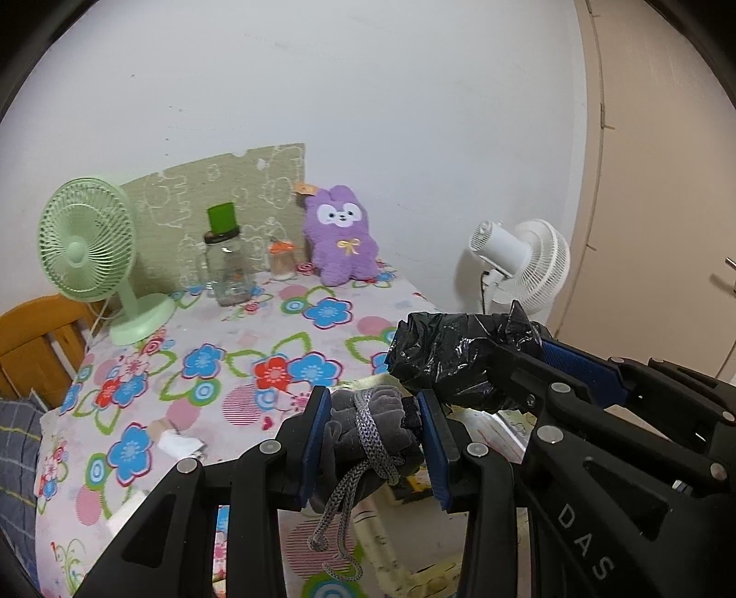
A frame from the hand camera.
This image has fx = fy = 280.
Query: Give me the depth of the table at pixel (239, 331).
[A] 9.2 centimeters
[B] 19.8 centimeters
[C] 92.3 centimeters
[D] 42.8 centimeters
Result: D
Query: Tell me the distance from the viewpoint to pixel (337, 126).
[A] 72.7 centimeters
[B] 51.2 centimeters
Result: B
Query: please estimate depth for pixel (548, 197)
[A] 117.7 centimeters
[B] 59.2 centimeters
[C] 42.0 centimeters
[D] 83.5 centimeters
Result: D
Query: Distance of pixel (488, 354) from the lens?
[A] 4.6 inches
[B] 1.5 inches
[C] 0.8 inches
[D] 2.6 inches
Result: A
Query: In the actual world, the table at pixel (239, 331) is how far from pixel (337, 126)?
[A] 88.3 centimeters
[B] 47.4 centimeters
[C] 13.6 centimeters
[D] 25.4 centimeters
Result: B
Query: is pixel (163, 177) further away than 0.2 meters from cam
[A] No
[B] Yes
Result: B
